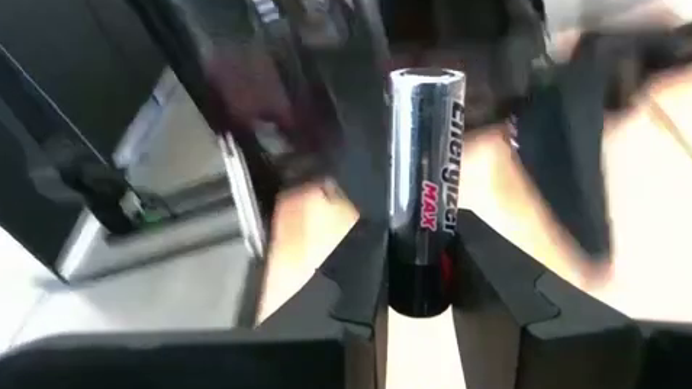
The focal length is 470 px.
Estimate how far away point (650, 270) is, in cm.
39.9
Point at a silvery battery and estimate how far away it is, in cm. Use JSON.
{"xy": [427, 87], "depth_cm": 8.1}
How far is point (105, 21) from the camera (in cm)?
321.8
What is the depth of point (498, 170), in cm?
55.8
